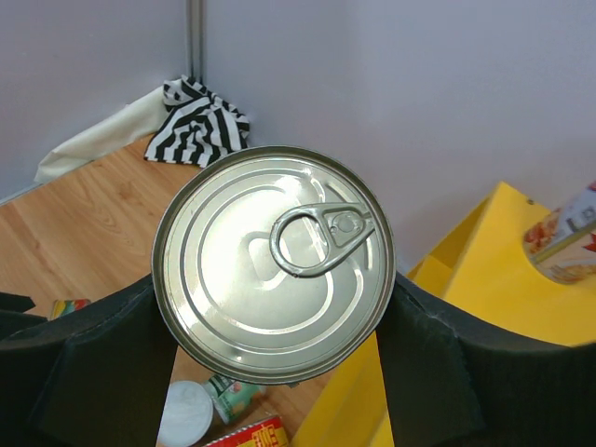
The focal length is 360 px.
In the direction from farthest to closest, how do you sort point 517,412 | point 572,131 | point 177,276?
point 572,131 → point 177,276 → point 517,412

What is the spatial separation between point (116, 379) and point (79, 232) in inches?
25.72

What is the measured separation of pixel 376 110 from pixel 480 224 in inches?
11.61

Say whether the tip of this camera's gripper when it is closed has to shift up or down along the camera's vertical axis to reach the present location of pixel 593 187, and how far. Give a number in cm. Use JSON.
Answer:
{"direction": "up", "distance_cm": 4.7}

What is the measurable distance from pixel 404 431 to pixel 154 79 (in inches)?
33.33

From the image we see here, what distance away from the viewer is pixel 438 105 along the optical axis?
0.515 m

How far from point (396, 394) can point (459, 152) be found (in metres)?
0.495

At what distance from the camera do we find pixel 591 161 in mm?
425

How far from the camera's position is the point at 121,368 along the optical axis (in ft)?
0.296

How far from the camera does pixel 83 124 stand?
0.727 metres

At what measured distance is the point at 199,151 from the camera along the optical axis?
31.17 inches

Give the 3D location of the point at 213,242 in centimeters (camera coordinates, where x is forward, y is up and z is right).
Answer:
(11.0, -0.7, -2.5)

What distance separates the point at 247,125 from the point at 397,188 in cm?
37.7

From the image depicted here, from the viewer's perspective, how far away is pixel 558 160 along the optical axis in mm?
448

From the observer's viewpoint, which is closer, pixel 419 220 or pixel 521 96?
pixel 521 96

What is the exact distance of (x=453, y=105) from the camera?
50.0cm

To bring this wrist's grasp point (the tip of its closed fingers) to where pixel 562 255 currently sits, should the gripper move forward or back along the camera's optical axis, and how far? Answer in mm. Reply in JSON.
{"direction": "forward", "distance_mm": 170}

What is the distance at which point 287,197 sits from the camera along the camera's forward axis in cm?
11.4

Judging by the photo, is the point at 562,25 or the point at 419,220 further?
the point at 419,220

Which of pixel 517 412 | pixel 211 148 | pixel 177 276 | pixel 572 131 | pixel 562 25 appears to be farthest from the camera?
pixel 211 148

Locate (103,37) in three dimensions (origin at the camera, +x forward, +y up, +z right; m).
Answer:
(0.643, 0.329, -0.344)

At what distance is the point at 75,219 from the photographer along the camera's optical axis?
2.150 feet

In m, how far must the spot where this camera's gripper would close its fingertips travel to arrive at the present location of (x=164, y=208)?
0.610

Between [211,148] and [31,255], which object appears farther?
[211,148]

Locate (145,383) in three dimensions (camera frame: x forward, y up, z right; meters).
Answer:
(0.104, -0.047, -0.043)

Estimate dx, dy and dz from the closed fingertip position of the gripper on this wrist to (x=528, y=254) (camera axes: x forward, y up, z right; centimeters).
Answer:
(19.9, -1.3, 23.3)

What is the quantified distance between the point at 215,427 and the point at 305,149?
0.514 metres
